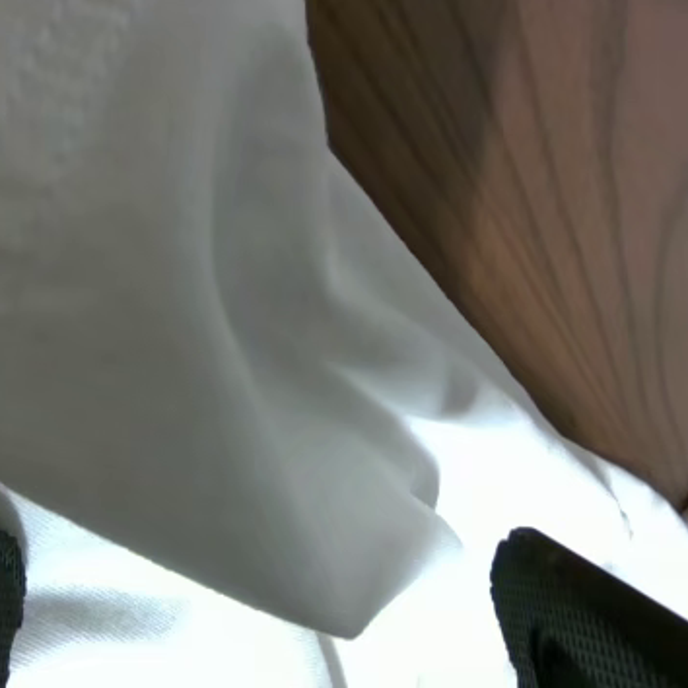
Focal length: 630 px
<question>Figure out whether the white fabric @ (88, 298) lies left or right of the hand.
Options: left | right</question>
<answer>left</answer>
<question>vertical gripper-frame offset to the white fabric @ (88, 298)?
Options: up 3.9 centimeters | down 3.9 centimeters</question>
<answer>up 3.9 centimeters</answer>
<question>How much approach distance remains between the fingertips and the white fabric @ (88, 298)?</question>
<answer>0.9 centimeters.</answer>
